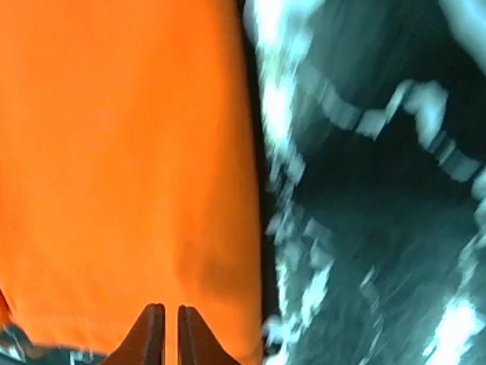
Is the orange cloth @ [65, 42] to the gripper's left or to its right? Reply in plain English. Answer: Left, no doubt.
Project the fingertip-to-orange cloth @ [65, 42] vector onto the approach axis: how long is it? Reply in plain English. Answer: Around 5.4 centimeters forward.
